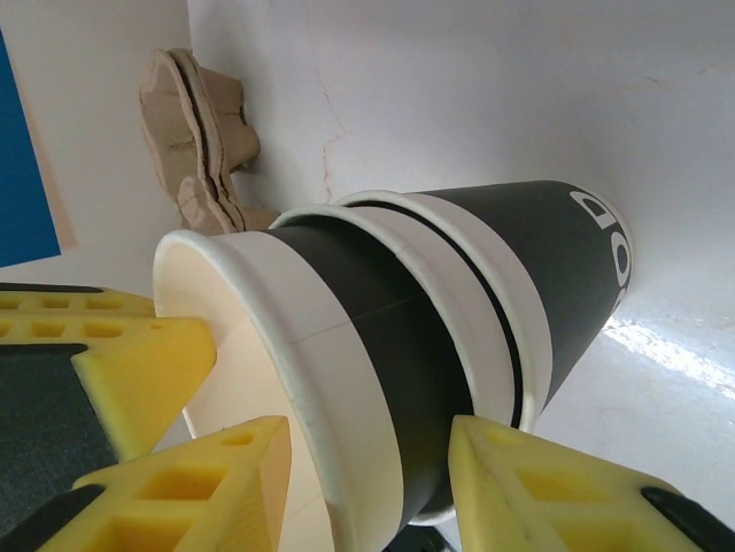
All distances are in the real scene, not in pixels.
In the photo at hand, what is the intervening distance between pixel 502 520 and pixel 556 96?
0.561 feet

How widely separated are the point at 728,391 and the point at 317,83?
0.262 m

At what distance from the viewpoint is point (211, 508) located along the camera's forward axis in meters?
0.058

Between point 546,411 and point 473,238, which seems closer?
point 473,238

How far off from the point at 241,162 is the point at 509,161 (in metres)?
0.221

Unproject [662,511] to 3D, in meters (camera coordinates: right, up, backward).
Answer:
(0.038, -0.030, -0.057)

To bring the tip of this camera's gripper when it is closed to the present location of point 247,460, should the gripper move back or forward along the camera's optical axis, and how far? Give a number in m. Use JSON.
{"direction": "back", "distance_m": 0.024}

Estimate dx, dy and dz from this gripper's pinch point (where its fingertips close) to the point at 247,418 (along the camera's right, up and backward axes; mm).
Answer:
(-37, -9, -42)

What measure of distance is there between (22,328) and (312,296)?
0.263ft

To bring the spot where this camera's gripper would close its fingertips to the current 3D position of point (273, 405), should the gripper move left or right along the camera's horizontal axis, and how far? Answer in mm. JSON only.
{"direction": "left", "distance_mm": 29}

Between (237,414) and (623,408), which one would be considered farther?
(623,408)

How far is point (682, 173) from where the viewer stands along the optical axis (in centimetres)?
15.7

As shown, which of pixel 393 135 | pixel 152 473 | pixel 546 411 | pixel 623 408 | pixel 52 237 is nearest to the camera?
pixel 152 473

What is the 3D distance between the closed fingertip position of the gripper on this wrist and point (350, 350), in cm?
2.7

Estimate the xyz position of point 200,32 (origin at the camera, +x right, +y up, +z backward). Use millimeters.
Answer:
(-139, 205, -377)

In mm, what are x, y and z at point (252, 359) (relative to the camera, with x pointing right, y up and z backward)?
(-34, -25, -135)

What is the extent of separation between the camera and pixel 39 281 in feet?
1.461

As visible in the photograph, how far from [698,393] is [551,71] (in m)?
0.139

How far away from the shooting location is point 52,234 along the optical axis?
17.19 inches

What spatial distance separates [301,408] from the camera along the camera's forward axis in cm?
6.9

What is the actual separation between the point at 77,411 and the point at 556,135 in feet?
0.622

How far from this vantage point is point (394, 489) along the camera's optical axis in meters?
0.080

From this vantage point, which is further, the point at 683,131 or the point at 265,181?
the point at 265,181

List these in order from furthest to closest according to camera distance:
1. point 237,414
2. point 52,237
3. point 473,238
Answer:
point 52,237, point 237,414, point 473,238

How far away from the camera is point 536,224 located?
0.397 ft

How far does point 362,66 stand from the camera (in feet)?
0.834

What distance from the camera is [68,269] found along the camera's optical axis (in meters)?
0.461
